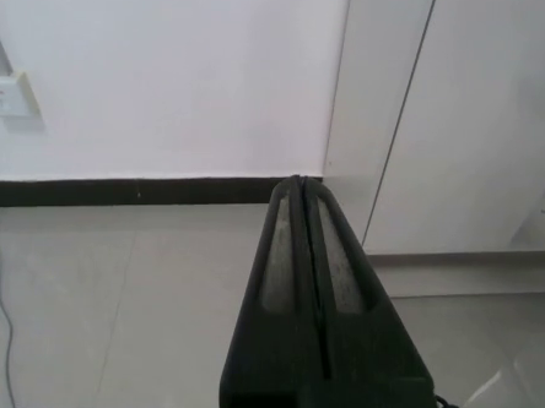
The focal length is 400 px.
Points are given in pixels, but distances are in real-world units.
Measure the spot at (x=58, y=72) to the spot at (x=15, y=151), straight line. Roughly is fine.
approximately 0.17 metres

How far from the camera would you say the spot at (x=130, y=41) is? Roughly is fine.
approximately 0.57 metres

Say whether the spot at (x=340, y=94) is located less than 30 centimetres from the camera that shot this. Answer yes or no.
no

